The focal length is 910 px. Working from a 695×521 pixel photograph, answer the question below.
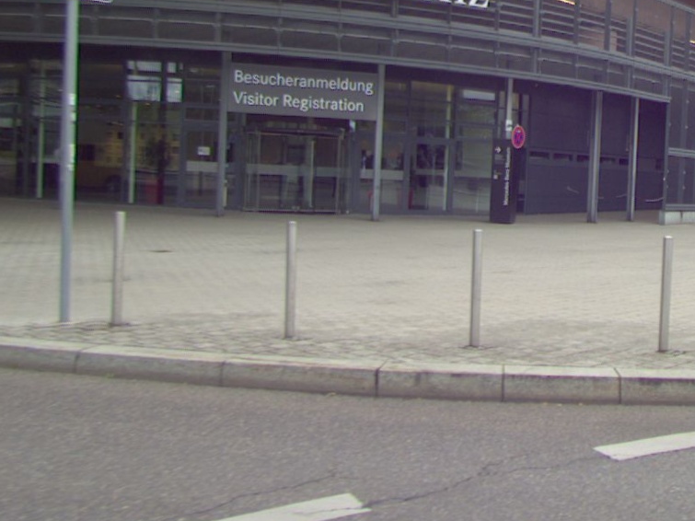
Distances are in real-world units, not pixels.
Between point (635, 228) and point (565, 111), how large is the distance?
7.12 m

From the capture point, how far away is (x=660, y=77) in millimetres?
28423

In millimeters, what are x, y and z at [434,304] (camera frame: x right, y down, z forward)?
(916, 442, 9530)

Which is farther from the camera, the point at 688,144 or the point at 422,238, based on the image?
the point at 688,144

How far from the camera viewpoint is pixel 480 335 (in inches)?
295

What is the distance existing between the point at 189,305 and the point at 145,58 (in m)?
18.9

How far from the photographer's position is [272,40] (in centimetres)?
2250

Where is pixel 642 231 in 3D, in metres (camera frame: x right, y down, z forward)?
(8.05, -0.73, 24.19)

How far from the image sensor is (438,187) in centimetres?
3175

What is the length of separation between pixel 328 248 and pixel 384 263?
311cm

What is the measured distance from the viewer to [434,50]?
82.2ft

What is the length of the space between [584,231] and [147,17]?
11.7m

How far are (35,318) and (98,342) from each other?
4.98 ft

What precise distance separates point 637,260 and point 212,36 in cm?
1212

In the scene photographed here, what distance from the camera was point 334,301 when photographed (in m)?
9.76

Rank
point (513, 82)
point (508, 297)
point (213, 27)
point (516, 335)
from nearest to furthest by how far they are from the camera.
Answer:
point (516, 335)
point (508, 297)
point (213, 27)
point (513, 82)

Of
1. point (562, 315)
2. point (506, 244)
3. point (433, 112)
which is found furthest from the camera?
point (433, 112)

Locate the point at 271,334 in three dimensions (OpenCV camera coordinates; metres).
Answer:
(-0.56, 0.55, 7.51)

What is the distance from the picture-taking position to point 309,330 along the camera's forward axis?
7691mm

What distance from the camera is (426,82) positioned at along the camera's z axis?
2845 centimetres

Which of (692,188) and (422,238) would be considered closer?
(422,238)

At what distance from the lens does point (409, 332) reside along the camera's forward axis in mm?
7667

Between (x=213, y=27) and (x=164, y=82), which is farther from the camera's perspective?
(x=164, y=82)
